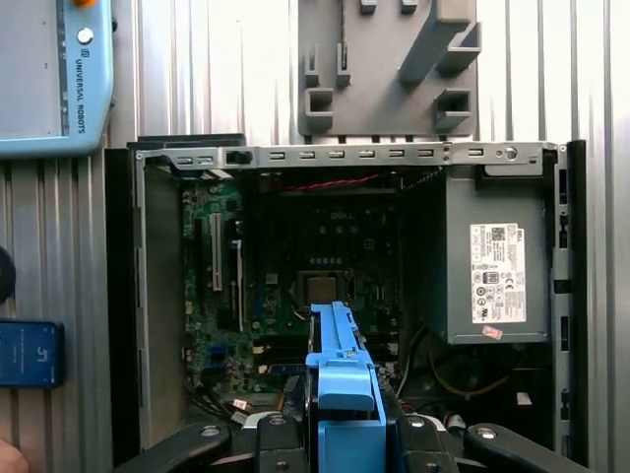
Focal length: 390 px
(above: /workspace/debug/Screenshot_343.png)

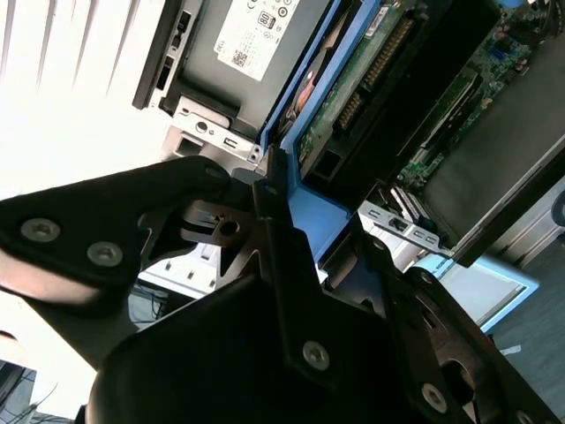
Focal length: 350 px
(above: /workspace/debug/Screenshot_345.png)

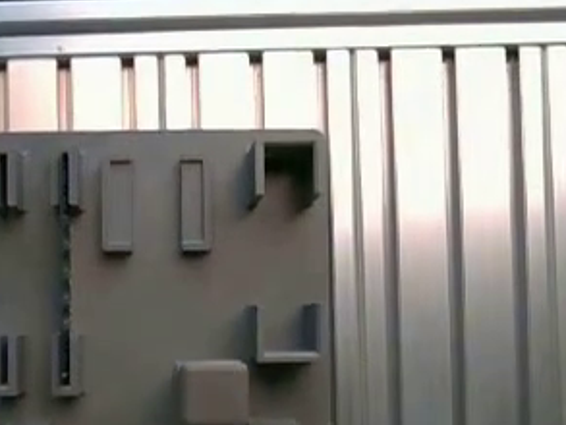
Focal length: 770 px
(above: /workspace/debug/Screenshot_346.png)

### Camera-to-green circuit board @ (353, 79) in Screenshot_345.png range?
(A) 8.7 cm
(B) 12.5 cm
B

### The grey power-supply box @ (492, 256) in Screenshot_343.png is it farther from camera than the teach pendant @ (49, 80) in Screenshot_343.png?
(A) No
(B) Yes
A

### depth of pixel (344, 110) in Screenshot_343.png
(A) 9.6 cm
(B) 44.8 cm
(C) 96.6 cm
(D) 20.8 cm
B

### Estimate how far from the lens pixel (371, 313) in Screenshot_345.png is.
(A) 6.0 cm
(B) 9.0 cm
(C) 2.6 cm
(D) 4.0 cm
B

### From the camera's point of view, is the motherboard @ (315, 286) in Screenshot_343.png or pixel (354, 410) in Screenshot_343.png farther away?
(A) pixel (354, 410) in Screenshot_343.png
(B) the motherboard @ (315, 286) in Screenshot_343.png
B

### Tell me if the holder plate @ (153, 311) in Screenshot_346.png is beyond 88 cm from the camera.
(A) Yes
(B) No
B

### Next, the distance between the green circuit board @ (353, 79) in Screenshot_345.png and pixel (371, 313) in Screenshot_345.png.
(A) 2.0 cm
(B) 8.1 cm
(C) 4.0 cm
B

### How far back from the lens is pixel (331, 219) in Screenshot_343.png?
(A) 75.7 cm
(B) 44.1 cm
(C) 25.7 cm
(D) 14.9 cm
B

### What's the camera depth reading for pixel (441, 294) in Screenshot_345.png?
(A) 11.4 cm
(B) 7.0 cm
A

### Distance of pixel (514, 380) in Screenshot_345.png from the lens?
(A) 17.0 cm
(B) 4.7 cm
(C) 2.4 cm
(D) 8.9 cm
D

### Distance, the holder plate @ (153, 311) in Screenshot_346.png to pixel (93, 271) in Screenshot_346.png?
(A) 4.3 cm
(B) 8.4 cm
A

